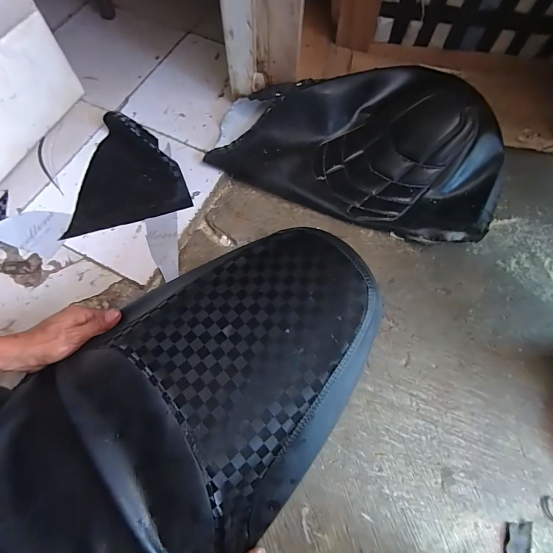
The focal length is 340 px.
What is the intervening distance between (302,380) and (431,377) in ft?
0.873

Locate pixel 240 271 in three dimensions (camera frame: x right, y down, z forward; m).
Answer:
(-0.042, -0.006, 0.405)

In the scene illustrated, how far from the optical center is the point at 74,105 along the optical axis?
729 mm

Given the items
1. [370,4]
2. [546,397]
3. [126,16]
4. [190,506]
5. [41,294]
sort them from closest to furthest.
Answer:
[190,506]
[546,397]
[41,294]
[370,4]
[126,16]

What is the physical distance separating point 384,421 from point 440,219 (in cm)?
35.3

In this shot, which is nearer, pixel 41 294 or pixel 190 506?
pixel 190 506

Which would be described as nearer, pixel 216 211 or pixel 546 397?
pixel 546 397

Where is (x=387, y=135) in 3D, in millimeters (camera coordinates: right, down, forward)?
(217, -275, 669)

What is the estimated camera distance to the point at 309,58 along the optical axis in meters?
0.738

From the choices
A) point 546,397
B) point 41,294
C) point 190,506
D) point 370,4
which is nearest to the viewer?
point 190,506

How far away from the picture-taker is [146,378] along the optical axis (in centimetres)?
36.9

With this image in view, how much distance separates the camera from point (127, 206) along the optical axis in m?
0.643

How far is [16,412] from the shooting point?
0.428 meters

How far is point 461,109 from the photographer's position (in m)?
0.635

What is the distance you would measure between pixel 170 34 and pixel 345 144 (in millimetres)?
524

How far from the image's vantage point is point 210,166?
26.40 inches

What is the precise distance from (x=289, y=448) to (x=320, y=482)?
15.1cm

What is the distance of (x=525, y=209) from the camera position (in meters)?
0.638

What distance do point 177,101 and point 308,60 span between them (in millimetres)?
296

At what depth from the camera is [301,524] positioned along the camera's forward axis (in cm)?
45.7

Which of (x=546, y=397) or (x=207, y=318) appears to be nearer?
(x=207, y=318)

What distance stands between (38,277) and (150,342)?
13.61 inches

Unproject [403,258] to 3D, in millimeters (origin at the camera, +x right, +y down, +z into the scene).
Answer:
(223, -31, 601)
